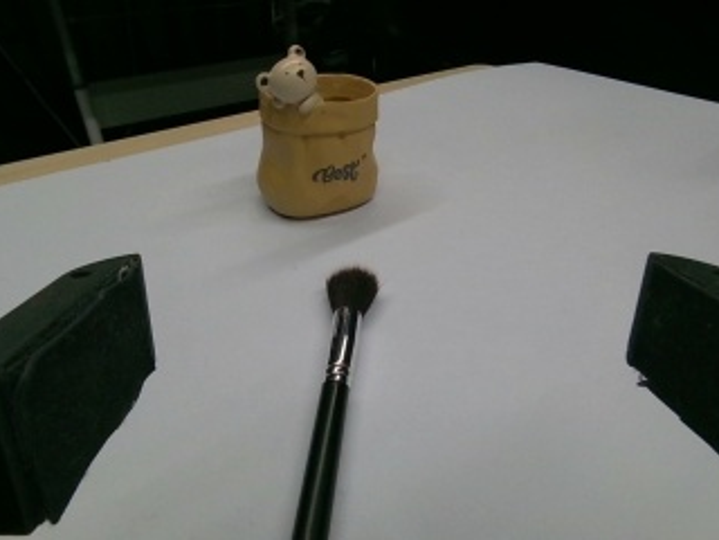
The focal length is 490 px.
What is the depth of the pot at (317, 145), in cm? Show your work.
True size ≈ 7.0 cm
Opposite edges: (264, 132), (374, 132)
Size in the image = 374 - 264 = 110 px
Depth = focal length * true size / size in the image = 490 * 7.0 / 110 = 31.2 cm
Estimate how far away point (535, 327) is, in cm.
24.0
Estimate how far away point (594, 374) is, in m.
0.215
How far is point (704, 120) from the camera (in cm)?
50.5
